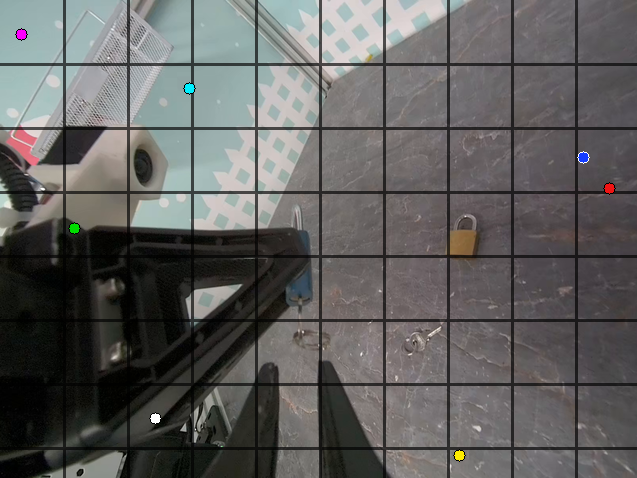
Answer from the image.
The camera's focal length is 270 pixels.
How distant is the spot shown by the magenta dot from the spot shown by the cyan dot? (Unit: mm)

About 276 mm

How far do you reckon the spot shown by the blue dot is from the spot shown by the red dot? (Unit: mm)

About 33 mm

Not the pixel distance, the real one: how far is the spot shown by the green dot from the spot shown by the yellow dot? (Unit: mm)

About 274 mm

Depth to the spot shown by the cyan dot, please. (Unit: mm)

About 571 mm

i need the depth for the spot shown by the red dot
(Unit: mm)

About 210 mm

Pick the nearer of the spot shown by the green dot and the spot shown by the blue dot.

The spot shown by the green dot

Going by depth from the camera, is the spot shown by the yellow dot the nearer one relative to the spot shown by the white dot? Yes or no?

No

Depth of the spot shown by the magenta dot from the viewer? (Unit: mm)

About 416 mm

